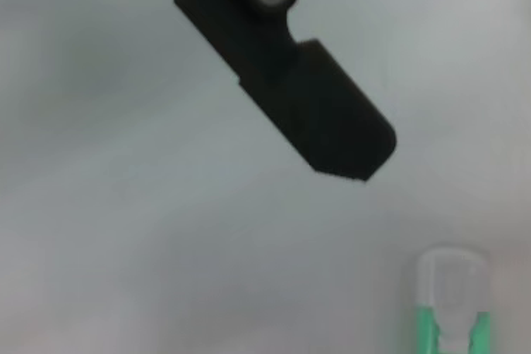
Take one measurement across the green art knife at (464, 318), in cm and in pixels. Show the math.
Real size ≈ 1.5 cm
Endpoints: (417, 318), (490, 318)
Size in the image = 490 - 417 = 73 px
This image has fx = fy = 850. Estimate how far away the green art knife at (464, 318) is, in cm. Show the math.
Distance = focal length * real size / size in the image = 850 * 1.5 / 73 = 17.5 cm
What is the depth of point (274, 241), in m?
0.197
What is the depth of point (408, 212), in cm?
19.6
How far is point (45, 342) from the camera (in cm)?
19.7
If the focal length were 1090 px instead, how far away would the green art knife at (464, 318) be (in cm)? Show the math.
Distance = focal length * real size / size in the image = 1090 * 1.5 / 73 = 22.4 cm
